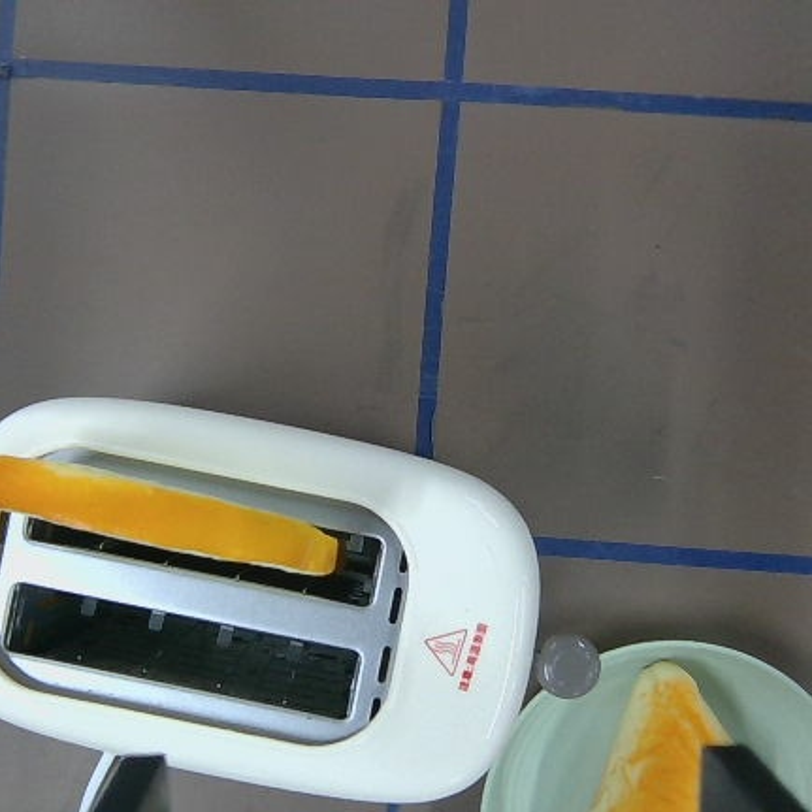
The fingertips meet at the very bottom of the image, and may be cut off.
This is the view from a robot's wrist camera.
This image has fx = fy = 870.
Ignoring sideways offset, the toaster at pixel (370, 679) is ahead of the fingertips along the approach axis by 6.0 inches.
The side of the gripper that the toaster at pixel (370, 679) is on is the left.
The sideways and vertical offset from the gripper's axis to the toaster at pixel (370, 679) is 0.4 inches left and 1.5 inches down.
